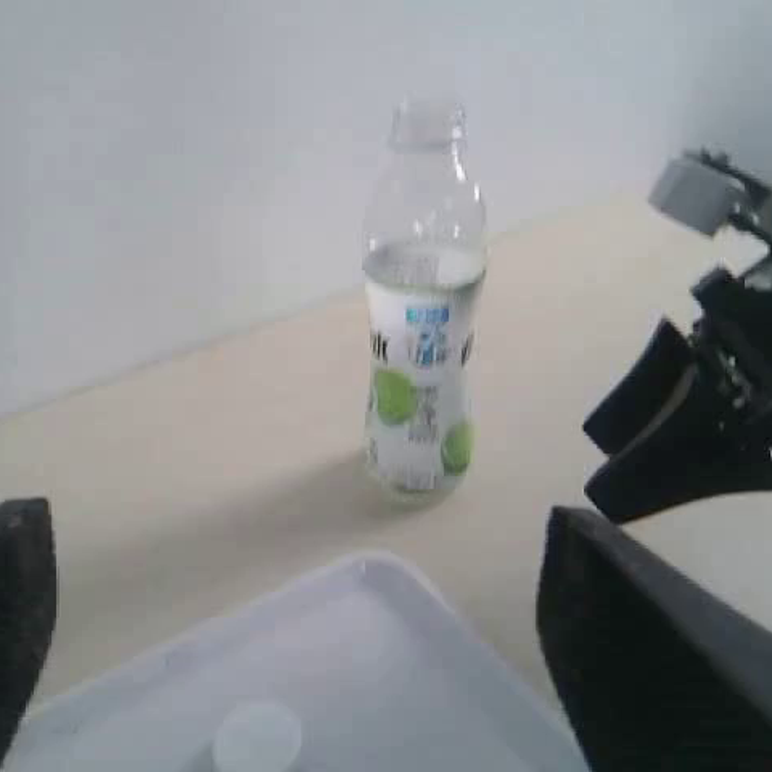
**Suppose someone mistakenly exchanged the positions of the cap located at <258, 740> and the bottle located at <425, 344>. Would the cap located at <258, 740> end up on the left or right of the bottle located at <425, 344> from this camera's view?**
Right

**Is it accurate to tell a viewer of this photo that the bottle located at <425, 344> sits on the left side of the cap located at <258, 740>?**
No

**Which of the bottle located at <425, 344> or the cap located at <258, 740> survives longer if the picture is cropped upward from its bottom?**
The bottle

